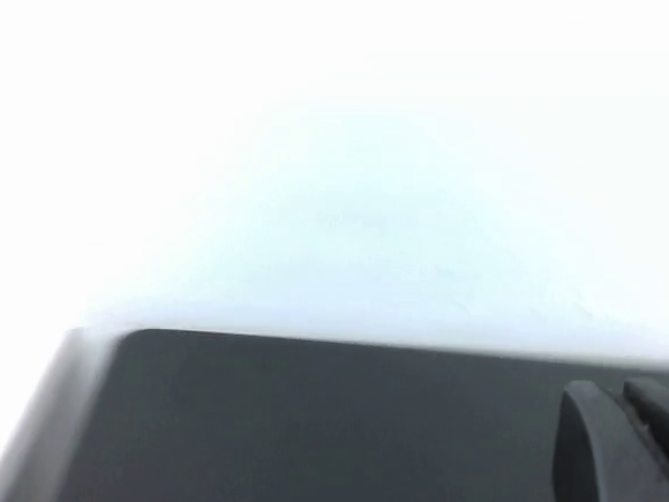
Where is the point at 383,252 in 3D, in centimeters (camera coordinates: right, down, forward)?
(4.2, 0.1, 58.8)

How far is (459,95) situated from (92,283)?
33.8 cm

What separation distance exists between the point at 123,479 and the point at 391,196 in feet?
0.94

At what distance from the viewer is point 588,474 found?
9.4 centimetres

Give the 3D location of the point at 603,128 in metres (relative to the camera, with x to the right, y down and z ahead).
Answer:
(0.203, -0.092, 0.527)

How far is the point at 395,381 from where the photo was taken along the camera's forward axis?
0.60m

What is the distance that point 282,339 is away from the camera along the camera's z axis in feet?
2.09

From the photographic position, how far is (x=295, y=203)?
1.821 feet

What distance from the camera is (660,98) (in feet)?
1.69

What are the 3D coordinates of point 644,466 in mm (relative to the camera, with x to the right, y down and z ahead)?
(37, 26, 84)

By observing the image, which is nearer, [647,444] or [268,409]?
[647,444]

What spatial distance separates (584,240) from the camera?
585 millimetres

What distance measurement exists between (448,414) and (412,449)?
0.182ft

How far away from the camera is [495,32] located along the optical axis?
48.3 cm

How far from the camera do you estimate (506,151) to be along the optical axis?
1.756 feet

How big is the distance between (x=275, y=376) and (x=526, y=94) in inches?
11.92

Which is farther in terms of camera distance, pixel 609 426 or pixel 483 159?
pixel 483 159

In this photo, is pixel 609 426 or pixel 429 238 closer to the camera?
pixel 609 426

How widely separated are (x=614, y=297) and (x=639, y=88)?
19.5cm

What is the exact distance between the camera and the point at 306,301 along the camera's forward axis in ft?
2.01

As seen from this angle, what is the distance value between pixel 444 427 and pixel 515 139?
0.23 m
